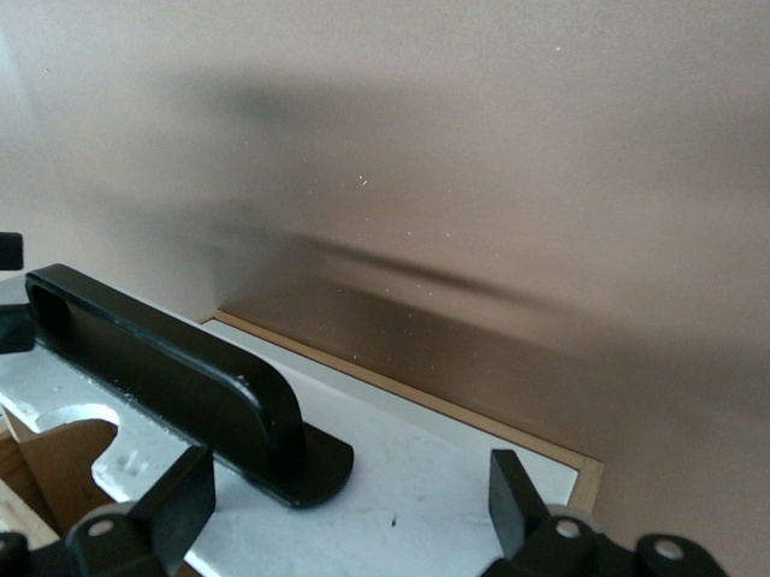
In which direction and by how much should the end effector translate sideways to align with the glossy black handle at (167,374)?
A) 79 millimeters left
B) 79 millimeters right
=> A) 79 millimeters left
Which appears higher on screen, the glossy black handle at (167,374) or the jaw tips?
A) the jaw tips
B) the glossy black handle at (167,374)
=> B) the glossy black handle at (167,374)
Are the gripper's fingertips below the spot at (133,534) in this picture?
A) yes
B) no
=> B) no
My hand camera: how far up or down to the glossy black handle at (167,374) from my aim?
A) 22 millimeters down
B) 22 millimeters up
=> B) 22 millimeters up
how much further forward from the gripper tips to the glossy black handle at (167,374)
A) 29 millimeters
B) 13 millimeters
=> A) 29 millimeters
